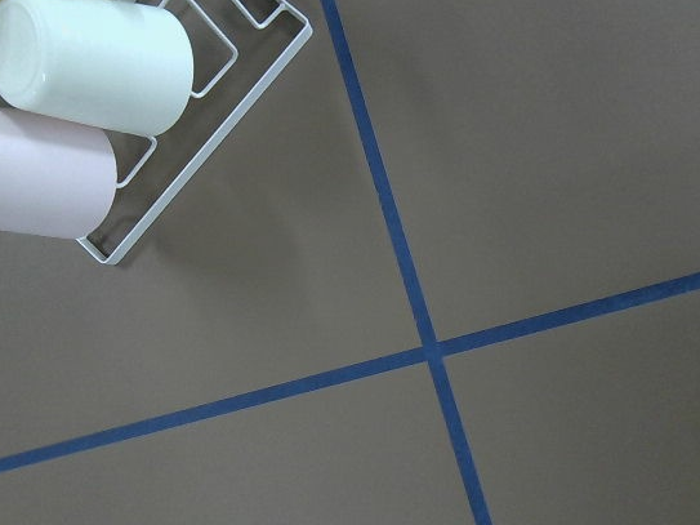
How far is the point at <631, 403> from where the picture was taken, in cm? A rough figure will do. 37
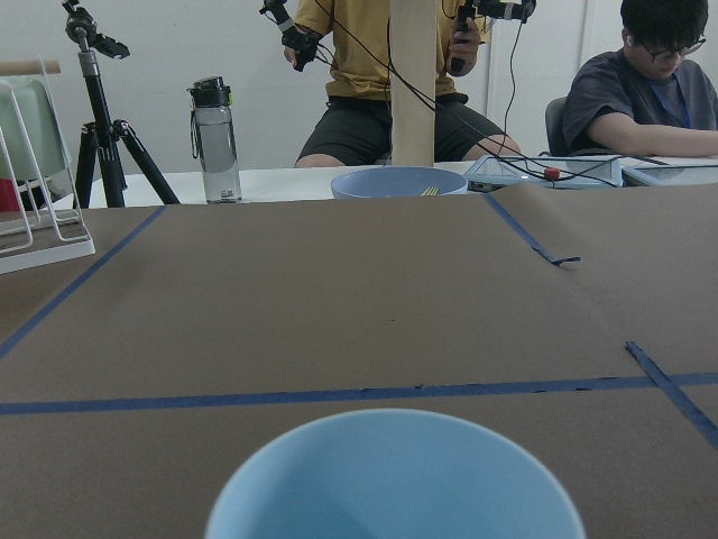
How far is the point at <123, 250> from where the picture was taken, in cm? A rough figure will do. 51
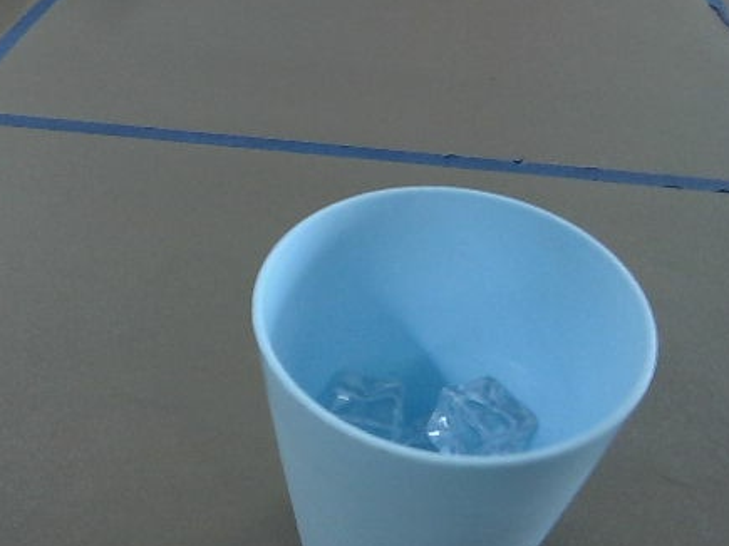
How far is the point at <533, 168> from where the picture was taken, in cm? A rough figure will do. 35
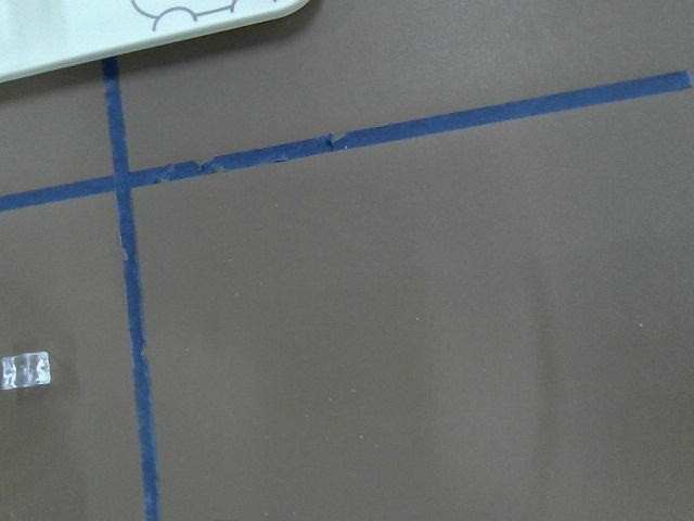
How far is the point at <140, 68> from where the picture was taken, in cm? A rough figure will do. 31
